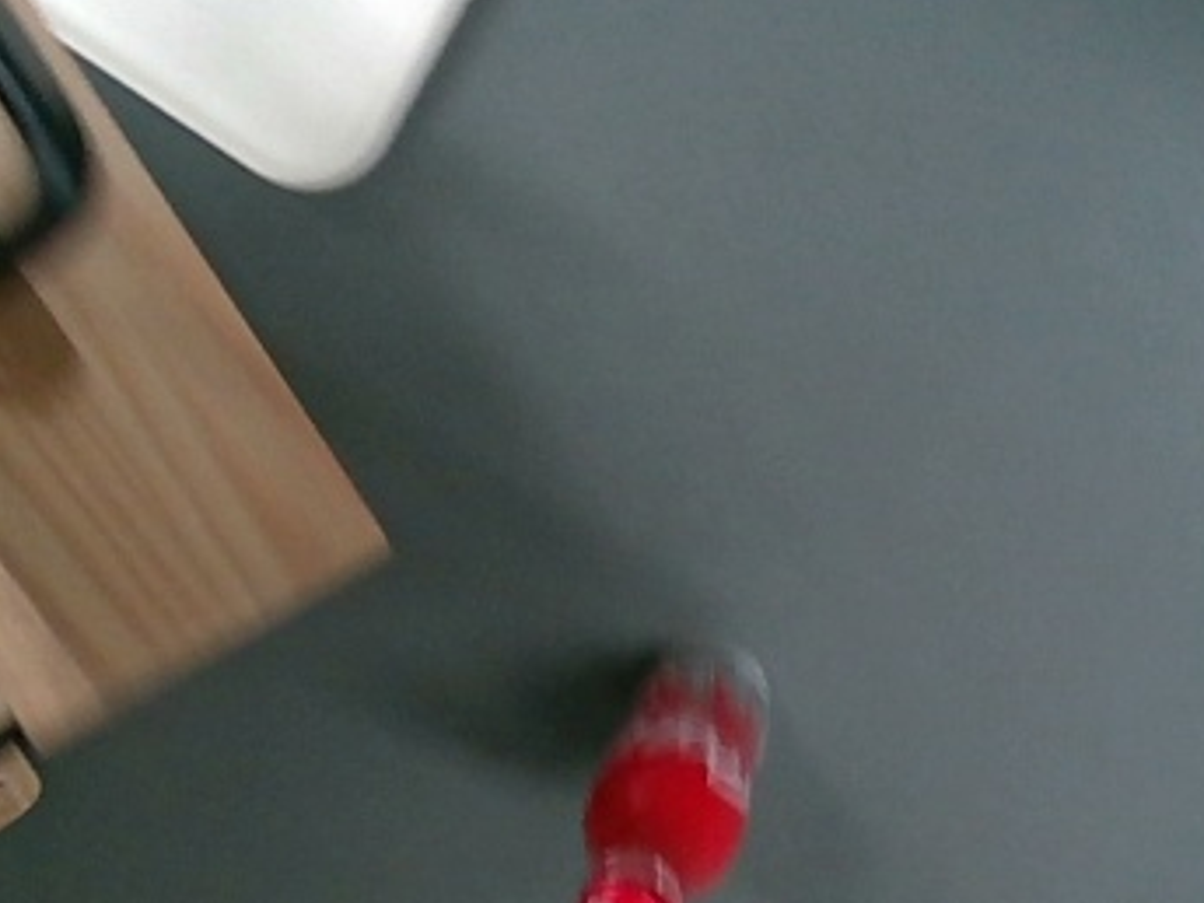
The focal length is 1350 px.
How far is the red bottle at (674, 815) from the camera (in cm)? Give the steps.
Physical span ≈ 5.0 cm
Edges: (597, 777), (738, 847)
Span in pixels = √((738 − 597)² + (847 − 777)²) = 157 px
Depth = focal length × physical span / span in pixels = 1350 × 5.0 / 157 = 43.0 cm
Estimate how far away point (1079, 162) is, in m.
0.480
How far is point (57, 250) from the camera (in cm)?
24.5
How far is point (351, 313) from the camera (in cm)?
50.8
